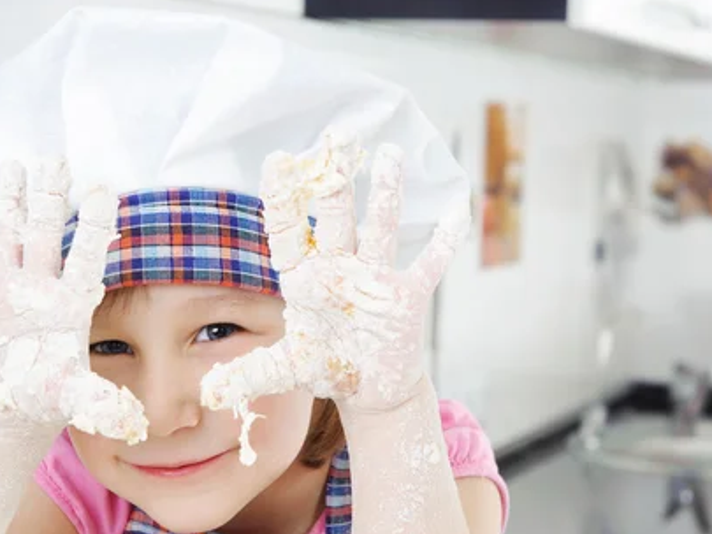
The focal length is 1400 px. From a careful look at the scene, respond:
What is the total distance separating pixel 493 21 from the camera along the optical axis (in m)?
1.40

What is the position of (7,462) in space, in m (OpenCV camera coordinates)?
(-0.17, 0.09, 0.68)

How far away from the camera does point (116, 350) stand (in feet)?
2.44

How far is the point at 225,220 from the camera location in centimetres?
75

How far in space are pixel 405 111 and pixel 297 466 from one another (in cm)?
28

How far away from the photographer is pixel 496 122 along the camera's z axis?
2070 mm

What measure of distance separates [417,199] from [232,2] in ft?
1.90

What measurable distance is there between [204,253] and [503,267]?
1.45m

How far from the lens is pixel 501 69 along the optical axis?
2.09 meters

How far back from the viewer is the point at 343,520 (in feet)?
3.05

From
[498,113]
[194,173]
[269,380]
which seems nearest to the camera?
[269,380]

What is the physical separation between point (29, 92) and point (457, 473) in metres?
0.38

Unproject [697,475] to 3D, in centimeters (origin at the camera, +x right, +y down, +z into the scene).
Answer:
(54, 33, 220)

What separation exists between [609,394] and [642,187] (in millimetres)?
423

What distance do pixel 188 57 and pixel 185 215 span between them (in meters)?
0.09

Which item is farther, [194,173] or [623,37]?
[623,37]

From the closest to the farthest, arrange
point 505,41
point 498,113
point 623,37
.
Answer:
point 623,37 → point 505,41 → point 498,113

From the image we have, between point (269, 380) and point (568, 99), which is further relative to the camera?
point (568, 99)

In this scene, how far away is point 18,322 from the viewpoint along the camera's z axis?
24.4 inches

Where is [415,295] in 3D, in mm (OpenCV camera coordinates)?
(27, 13, 642)

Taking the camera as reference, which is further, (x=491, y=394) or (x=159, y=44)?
(x=491, y=394)

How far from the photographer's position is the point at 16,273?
620 millimetres

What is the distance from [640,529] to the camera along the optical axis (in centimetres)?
190
